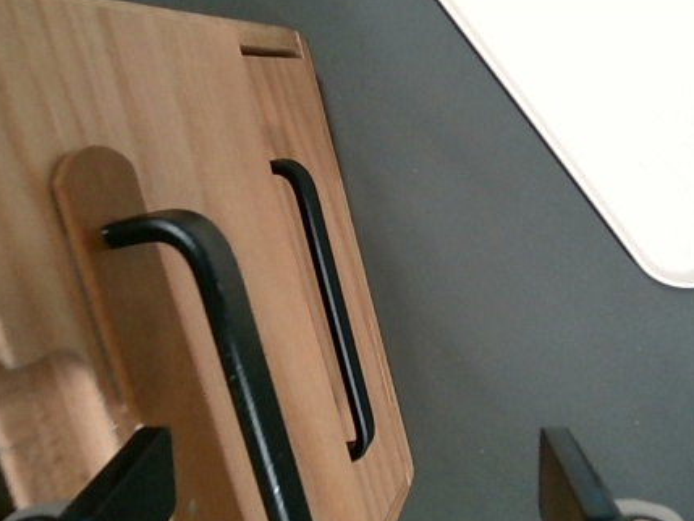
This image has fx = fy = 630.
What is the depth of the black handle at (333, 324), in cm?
33.8
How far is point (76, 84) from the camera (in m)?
0.176
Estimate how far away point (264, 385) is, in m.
0.173
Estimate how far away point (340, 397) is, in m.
0.344
